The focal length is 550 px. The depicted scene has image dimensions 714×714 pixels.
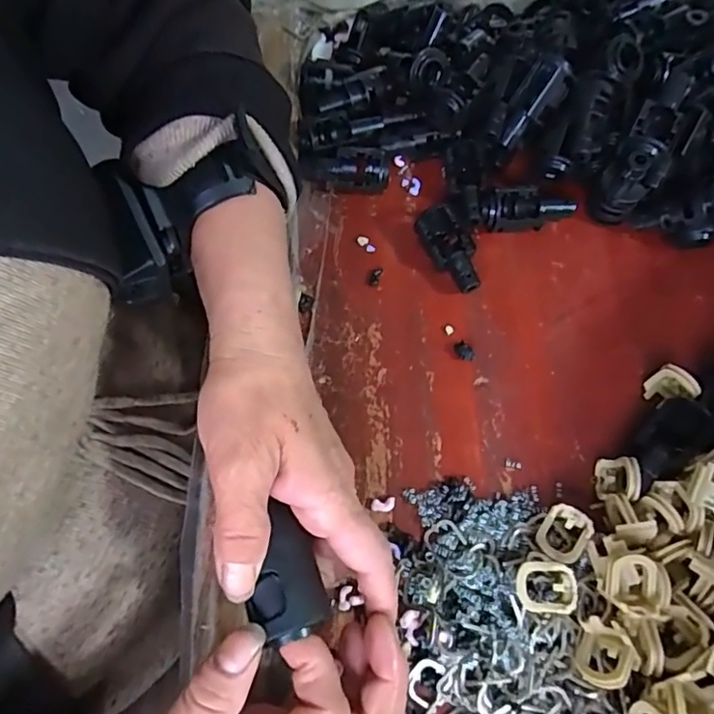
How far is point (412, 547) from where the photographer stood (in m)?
0.273

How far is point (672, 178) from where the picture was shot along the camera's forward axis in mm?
311

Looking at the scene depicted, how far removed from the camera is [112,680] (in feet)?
0.996

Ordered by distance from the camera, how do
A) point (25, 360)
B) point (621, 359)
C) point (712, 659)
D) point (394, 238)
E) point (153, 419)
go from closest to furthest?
point (25, 360) → point (712, 659) → point (153, 419) → point (621, 359) → point (394, 238)

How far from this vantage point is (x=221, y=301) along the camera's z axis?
0.217 metres

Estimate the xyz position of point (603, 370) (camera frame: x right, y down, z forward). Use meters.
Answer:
(0.138, 0.008, 0.309)

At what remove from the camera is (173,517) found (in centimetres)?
29.0

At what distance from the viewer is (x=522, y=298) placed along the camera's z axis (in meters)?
0.326

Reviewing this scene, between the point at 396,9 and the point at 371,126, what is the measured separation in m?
0.102

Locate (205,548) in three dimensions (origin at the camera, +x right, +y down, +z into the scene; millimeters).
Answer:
(-73, 92, 266)

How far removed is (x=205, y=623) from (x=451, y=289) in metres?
0.219

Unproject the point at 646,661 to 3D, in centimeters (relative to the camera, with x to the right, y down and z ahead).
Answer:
(12.3, 12.9, 23.4)

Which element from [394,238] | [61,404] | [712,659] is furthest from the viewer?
[394,238]

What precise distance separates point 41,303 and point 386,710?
18.6 centimetres

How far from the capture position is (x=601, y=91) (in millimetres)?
319

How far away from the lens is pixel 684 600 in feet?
0.794

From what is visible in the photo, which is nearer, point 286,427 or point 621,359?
point 286,427

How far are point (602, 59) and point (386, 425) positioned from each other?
0.249 meters

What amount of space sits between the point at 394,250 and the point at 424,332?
0.190 feet

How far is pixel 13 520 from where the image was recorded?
0.176m

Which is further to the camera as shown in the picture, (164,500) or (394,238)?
(394,238)

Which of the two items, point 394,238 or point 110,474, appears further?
point 394,238

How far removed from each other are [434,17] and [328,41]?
0.084m
